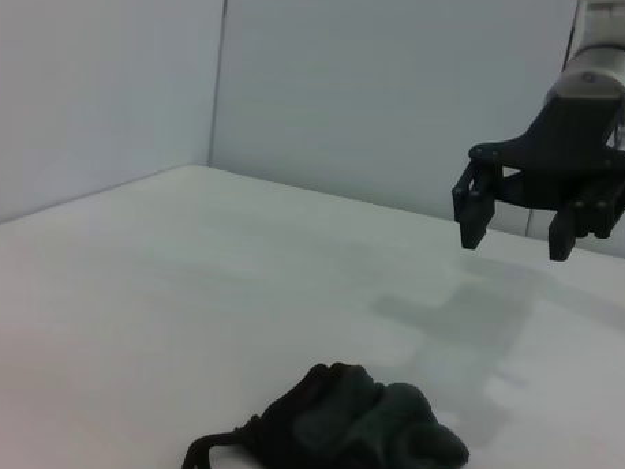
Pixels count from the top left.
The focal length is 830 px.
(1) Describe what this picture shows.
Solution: A black robot gripper hangs over a white table with a bunched-up dark cloth on it, and plain pale grey walls stand behind.
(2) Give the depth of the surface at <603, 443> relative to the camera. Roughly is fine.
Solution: 49 cm
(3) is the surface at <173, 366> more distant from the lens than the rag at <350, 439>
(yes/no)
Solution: Yes
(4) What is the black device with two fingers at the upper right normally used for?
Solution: It is a robot gripper, used for grasping and moving objects.
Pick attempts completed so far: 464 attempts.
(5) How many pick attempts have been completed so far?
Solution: 464 attempts
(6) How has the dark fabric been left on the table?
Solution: Crumpled in a heap
